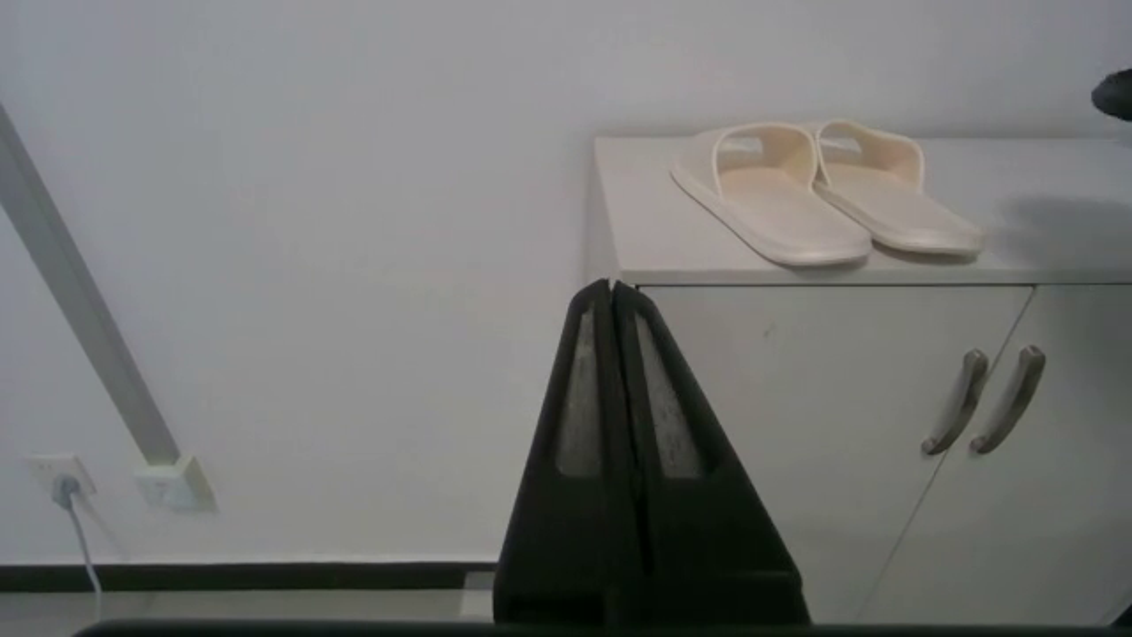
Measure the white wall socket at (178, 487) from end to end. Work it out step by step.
Physical span ≈ 6.0 cm
Opposite edges: (146, 497), (204, 480)
Apparent span = √((204 - 146)² + (497 - 480)²) = 60 px
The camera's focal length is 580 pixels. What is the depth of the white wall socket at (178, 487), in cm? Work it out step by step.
Distance = focal length · physical span / apparent span = 580 · 6.0 / 60 = 58.0 cm
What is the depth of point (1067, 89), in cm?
43.3
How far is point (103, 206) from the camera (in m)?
0.439
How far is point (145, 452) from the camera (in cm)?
55.7
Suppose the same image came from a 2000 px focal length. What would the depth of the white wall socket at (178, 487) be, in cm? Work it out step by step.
Distance = focal length · physical span / apparent span = 2000 · 6.0 / 60 = 200.0 cm
